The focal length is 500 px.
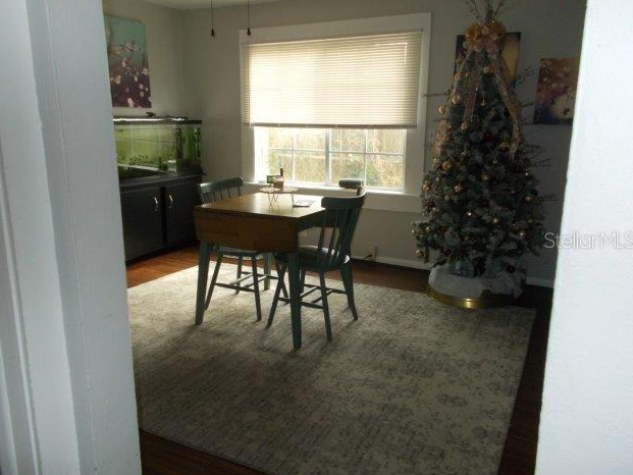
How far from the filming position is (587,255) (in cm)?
50

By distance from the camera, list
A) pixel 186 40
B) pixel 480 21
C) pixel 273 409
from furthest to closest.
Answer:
pixel 186 40 → pixel 480 21 → pixel 273 409

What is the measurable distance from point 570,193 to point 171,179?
464cm

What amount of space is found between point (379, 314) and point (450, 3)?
8.16 ft

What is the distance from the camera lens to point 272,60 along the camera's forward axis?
4.70 meters

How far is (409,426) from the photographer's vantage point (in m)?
2.14

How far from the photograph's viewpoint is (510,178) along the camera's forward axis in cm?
330

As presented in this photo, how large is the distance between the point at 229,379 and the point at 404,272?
7.41 feet

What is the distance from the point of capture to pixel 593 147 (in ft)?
1.56

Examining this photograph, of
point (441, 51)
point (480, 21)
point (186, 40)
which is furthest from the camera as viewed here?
point (186, 40)

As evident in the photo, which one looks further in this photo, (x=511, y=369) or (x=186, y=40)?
(x=186, y=40)

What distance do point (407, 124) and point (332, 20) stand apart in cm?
113

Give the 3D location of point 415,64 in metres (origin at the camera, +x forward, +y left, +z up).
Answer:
(4.11, -0.81, 1.41)

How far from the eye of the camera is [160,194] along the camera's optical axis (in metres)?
4.69

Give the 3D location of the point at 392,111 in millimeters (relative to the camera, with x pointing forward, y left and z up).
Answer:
(4281, -651, 1073)

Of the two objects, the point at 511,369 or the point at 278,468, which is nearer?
the point at 278,468

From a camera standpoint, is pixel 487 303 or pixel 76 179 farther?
pixel 487 303

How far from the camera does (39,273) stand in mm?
731

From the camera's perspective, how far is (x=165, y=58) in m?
5.07

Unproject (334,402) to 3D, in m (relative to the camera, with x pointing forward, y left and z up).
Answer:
(2.32, -0.08, -0.76)

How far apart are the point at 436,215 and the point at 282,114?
1988mm

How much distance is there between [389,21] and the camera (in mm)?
4135

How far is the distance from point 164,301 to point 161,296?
0.12m
